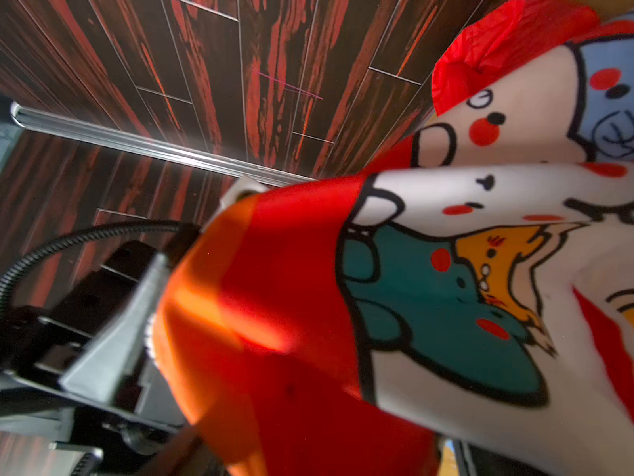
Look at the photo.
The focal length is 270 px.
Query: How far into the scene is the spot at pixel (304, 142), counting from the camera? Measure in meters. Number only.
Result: 0.707
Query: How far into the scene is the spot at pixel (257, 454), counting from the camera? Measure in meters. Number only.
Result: 0.065
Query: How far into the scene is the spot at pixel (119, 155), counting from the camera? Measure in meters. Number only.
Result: 0.824
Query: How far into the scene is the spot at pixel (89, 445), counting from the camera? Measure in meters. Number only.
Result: 0.199
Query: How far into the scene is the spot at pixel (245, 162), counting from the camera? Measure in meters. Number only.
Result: 0.853
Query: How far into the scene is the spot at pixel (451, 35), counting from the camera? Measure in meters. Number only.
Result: 0.400
